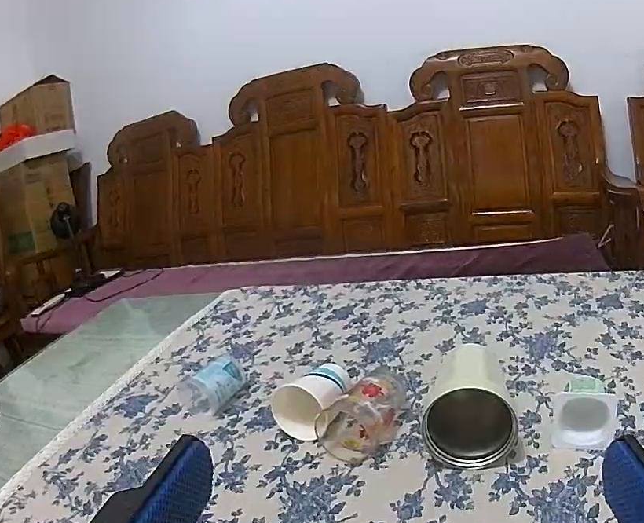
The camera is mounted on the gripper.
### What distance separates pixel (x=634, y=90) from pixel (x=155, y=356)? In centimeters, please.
156.1 centimetres

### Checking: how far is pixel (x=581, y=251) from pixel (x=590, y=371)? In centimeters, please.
83.3 centimetres

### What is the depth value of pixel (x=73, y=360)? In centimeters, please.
89.9 centimetres

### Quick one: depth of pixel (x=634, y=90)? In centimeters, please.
127.4 centimetres

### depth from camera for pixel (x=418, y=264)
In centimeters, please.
139.2 centimetres

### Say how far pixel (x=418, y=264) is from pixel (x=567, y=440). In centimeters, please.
100.5 centimetres

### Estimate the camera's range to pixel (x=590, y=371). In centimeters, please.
51.8 centimetres

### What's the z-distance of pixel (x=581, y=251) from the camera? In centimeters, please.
122.8 centimetres

